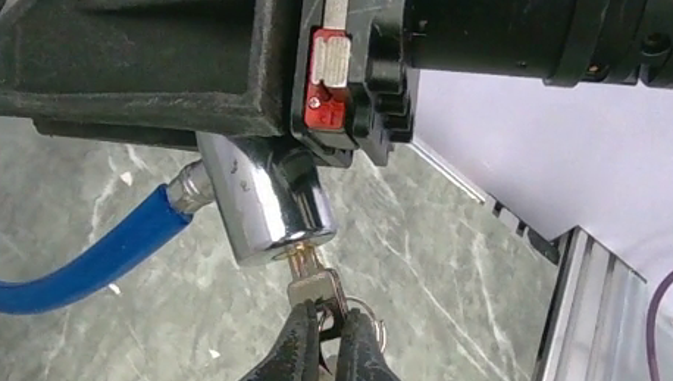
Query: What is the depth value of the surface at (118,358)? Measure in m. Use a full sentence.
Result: The distance between the lens and the surface at (118,358) is 0.339 m.
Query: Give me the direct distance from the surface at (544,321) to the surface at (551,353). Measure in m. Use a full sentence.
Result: The vector from the surface at (544,321) to the surface at (551,353) has a length of 0.030 m.
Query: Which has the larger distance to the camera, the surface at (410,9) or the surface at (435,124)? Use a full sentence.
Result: Of the surface at (410,9) and the surface at (435,124), the more distant from the viewpoint is the surface at (435,124).
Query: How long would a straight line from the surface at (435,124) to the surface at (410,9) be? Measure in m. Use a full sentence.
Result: The estimated distance from the surface at (410,9) to the surface at (435,124) is 0.477 m.
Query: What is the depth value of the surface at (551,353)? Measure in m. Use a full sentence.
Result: The range from the camera to the surface at (551,353) is 0.495 m.
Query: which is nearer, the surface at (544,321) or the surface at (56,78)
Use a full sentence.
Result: Of the two, the surface at (544,321) and the surface at (56,78), the one nearest the camera is the surface at (56,78).
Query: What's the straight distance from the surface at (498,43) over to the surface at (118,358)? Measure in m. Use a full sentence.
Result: Taking depth into account, the surface at (498,43) and the surface at (118,358) are 0.280 m apart.
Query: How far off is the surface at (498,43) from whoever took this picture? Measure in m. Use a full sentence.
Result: Along the camera's viewing axis, the surface at (498,43) is 0.138 m out.
